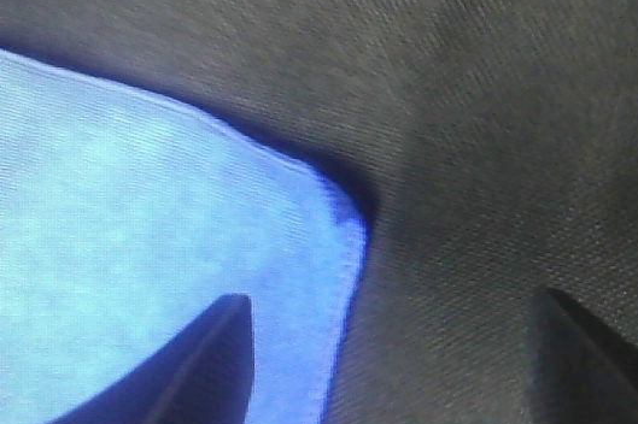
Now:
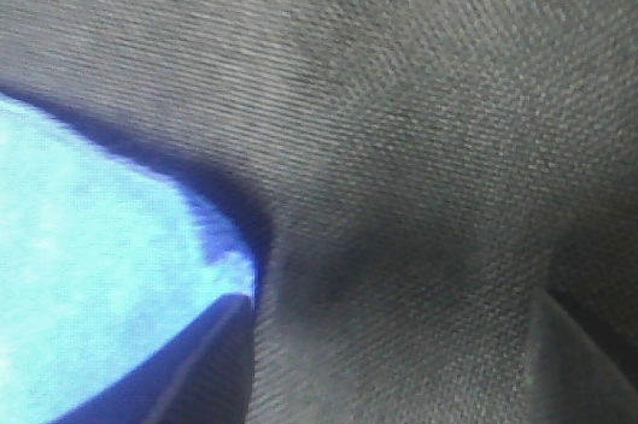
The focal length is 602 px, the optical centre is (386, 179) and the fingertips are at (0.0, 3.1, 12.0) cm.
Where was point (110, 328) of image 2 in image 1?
[245, 280]
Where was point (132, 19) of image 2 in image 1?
[273, 40]
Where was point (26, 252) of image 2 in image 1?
[180, 219]
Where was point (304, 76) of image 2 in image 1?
[408, 86]
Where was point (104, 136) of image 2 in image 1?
[248, 131]
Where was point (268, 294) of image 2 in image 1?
[373, 256]
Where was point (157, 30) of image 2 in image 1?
[292, 49]
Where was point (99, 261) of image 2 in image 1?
[239, 228]
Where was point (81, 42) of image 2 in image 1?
[232, 58]
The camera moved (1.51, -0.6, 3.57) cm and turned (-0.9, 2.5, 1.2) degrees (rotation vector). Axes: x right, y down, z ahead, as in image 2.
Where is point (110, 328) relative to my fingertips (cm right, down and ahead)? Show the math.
Match in image 1: (245, 280)
Lens distortion: small
Corrected for the turn = (245, 280) rotated by (0.9, -2.5, -1.2) degrees = (219, 275)
Shift in x = 219 - 110 = 109 px
Pixels from centre = 219 - 386 = -167 px
Depth = (focal length * move right - pixels from centre * move ahead) / shift = (602 * 1.51 - (-167) * 3.57) / 109 = (909.02 - (-596.19)) / 109 = 1505.21 / 109 = 13.8 cm
Right of the camera = (x - centre x) * depth / focal length = (110 - 386) * 13.8 / 602 = -6.3 cm
Down from the camera = (y - centre y) * depth / focal length = (328 - 179) * 13.8 / 602 = 3.4 cm
From the fingertips = (right, down, depth) - fingertips = (-6.3, 3.4, 13.8) - (0.0, 3.1, 12.0) = (-6.3, 0.3, 1.8) cm
Would closing now pinch that exact spot? no
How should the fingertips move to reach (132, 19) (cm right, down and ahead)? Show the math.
Match in image 1: (273, 40)
Lens distortion: small
Corrected for the turn = (273, 40) rotated by (0.9, -2.5, -1.2) degrees = (242, 31)
Shift in x = 242 - 132 = 110 px
Pixels from centre = 242 - 386 = -144 px
Depth = (focal length * move right - pixels from centre * move ahead) / shift = (602 * 1.51 - (-144) * 3.57) / 110 = (909.02 - (-514.08)) / 110 = 1423.1 / 110 = 12.9 cm
Right of the camera = (x - centre x) * depth / focal length = (132 - 386) * 12.9 / 602 = -5.4 cm
Down from the camera = (y - centre y) * depth / focal length = (19 - 179) * 12.9 / 602 = -3.4 cm
From the fingertips = (right, down, depth) - fingertips = (-5.4, -3.4, 12.9) - (0.0, 3.1, 12.0) = (-5.4, -6.5, 0.9) cm
Would closing now pinch that exact spot? no
